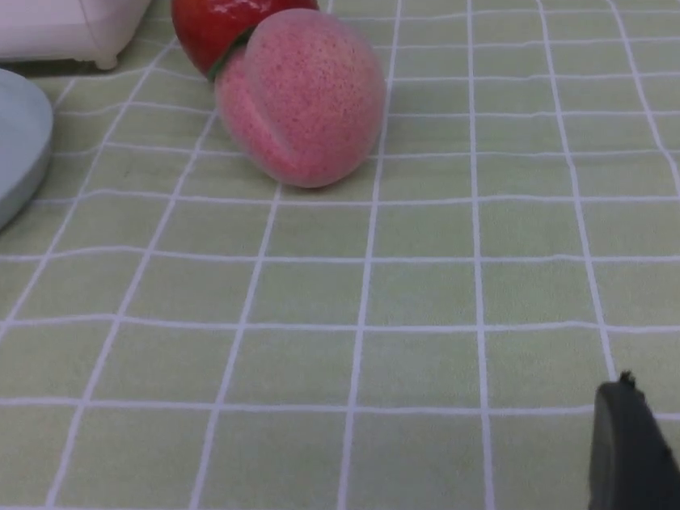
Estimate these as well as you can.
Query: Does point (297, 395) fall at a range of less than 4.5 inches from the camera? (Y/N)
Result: N
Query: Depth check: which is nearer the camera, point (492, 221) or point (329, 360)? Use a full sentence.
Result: The nearer to the camera, of point (492, 221) and point (329, 360), is point (329, 360).
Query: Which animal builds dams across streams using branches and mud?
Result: Beavers build dams across streams using branches and mud.
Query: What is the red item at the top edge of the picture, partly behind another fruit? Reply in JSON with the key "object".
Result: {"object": "shiny red fruit, possibly an apple"}
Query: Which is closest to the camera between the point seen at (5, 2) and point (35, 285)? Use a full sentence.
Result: Measured from the camera, the closer of the point seen at (5, 2) and point (35, 285) is point (35, 285).
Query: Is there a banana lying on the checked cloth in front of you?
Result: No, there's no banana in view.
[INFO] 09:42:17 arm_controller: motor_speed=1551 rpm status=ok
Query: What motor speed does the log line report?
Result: The log line reports a motor speed of 1551 rpm.
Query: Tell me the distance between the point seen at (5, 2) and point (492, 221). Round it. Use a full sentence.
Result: The distance from the point seen at (5, 2) to point (492, 221) is 11 inches.
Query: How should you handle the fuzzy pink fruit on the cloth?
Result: Grip it gently around its sides so that you don't dent or bruise it.
